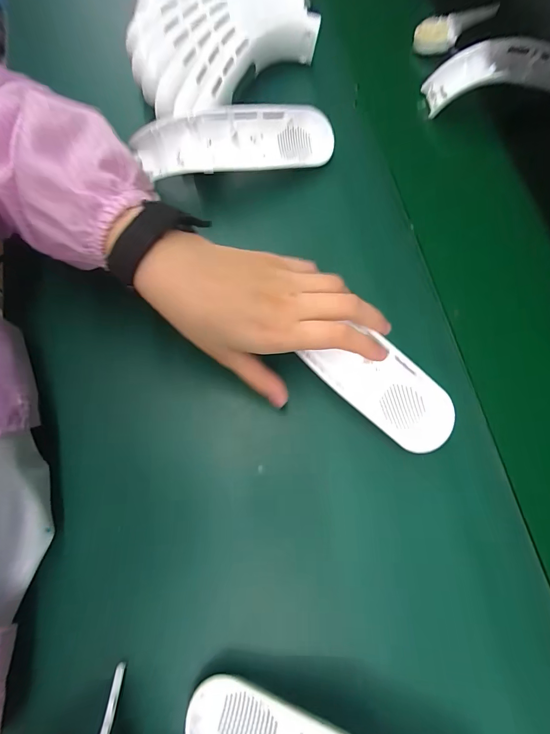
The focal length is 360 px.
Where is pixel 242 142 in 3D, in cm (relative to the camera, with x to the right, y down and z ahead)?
(-3.2, -21.6, 35.0)

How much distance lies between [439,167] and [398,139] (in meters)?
0.084

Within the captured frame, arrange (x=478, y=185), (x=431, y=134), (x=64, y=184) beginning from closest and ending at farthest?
(x=64, y=184) → (x=431, y=134) → (x=478, y=185)

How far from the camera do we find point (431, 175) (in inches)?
20.35

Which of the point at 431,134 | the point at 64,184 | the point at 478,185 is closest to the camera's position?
the point at 64,184

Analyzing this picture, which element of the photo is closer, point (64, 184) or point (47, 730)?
point (64, 184)

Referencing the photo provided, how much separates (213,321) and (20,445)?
15.2 cm

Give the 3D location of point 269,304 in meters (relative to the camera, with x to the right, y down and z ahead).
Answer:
(-0.004, -0.040, 0.230)

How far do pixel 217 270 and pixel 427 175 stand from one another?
437 mm

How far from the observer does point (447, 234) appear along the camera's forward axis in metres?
0.600

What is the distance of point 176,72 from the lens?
351mm

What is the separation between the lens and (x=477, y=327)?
0.682 m

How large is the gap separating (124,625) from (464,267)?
685mm

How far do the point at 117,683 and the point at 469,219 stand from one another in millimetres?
692

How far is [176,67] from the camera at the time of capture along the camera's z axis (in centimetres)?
35.2

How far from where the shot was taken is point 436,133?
0.461 meters

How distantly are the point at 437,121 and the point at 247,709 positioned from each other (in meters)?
0.604

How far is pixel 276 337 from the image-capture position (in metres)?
0.233

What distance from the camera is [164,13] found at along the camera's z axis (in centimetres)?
37.6

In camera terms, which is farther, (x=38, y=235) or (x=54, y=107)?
(x=38, y=235)

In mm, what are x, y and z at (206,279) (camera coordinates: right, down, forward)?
(-43, -54, 223)

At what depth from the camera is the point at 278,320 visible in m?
0.231
